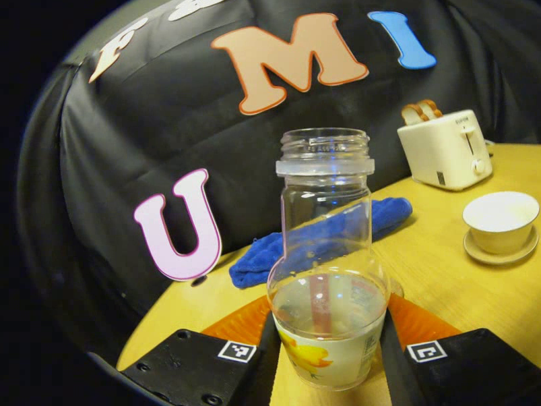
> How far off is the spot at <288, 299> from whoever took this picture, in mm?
93mm
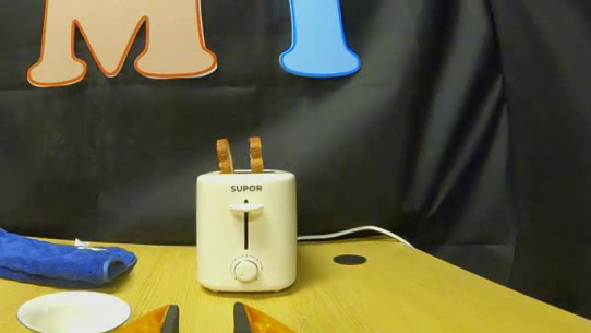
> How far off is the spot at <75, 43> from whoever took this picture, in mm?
556mm
